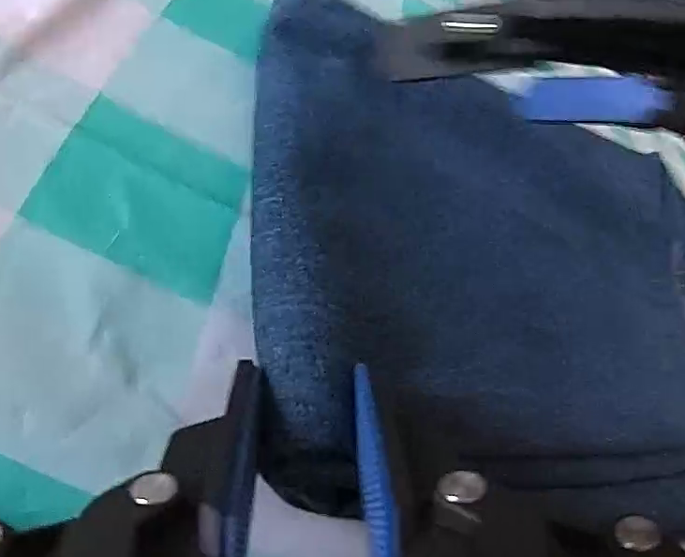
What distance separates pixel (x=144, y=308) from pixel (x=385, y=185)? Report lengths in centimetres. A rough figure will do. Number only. 9
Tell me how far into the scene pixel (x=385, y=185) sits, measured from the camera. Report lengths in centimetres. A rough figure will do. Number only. 20
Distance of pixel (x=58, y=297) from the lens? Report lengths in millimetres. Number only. 126
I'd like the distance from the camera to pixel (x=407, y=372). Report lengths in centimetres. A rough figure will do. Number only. 16
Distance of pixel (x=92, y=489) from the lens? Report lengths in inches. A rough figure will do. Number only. 4
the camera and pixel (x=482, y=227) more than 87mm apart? Yes
